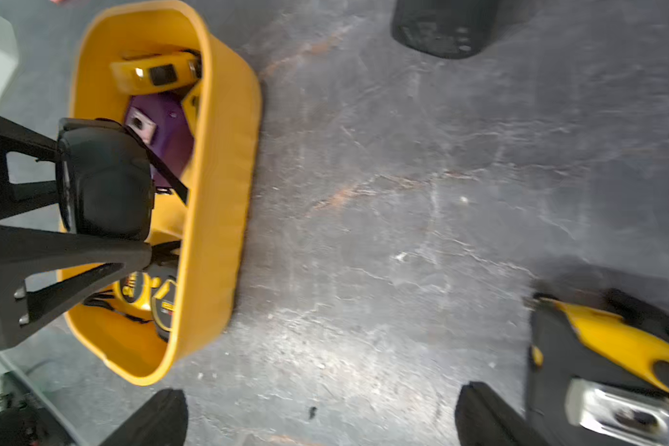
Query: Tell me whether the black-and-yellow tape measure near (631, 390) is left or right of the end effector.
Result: right
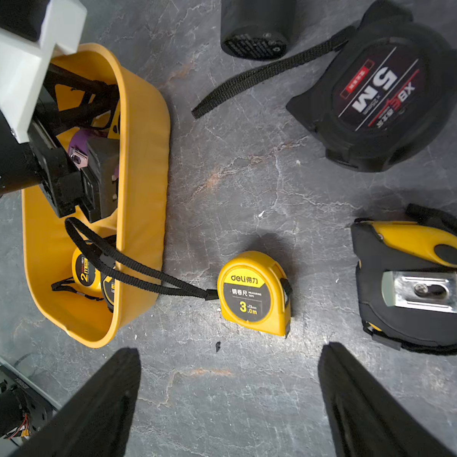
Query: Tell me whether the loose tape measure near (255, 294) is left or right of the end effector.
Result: right
